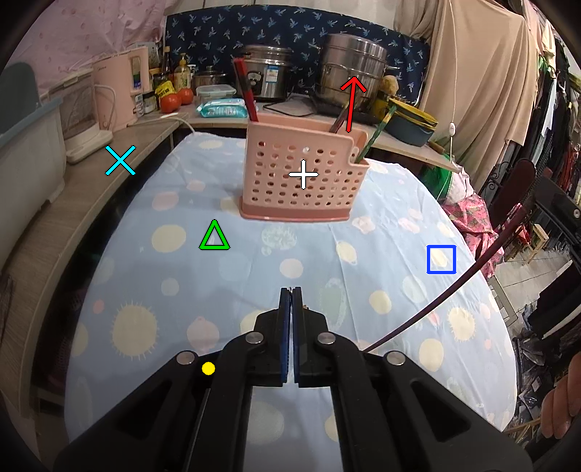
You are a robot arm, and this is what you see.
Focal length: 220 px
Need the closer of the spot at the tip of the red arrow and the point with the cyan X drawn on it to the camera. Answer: the point with the cyan X drawn on it
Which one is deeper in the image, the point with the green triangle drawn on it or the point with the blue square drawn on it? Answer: the point with the blue square drawn on it
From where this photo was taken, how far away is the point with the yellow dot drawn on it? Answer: 0.065 m
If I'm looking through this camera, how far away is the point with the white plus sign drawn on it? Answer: 0.296 m
